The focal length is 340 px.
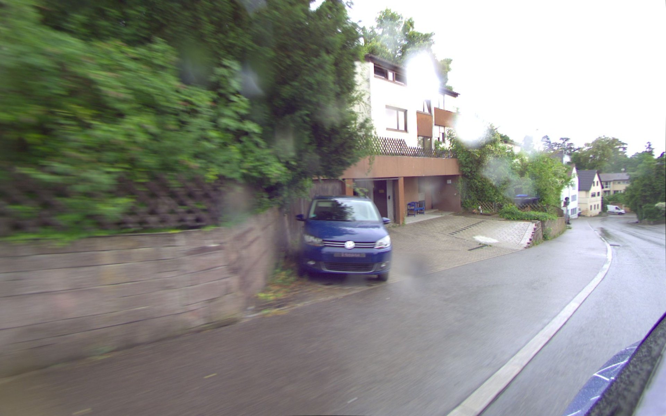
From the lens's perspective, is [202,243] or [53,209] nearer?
[53,209]

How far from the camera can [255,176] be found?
496 cm

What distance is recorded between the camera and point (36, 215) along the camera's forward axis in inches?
117

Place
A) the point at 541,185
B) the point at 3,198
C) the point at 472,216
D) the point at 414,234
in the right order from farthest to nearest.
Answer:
1. the point at 541,185
2. the point at 472,216
3. the point at 414,234
4. the point at 3,198

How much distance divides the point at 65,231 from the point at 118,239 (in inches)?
16.2

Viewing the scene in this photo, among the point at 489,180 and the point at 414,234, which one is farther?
the point at 489,180

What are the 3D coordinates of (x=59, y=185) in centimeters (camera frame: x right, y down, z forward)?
(-229, -15, 294)

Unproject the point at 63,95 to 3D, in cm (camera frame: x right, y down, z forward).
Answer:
(-252, -99, 327)

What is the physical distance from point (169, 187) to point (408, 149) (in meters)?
14.5

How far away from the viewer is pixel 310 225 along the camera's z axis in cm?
639

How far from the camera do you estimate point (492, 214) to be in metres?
19.6

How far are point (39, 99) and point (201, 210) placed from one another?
168cm

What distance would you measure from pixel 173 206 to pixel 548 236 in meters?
18.6

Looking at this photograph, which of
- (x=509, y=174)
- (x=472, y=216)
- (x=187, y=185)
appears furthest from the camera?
(x=509, y=174)

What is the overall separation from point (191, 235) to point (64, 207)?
1130mm

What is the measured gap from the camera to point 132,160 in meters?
3.44

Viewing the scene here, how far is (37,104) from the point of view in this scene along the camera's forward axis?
3.20 metres

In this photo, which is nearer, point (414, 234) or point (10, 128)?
point (10, 128)

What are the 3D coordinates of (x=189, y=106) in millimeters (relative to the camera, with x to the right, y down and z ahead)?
(-1620, -1097, 4006)

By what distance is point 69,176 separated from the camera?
2699 mm

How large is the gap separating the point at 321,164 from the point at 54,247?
4866 millimetres

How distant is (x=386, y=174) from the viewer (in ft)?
50.0

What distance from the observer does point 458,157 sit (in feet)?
68.1
